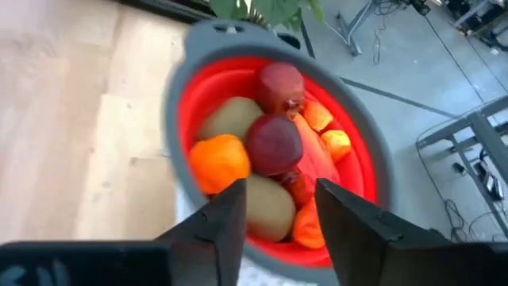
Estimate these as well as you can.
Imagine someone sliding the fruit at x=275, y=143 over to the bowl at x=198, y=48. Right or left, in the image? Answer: left
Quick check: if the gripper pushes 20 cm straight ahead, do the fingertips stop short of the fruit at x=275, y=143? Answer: no
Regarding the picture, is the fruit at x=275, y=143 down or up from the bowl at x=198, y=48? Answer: down
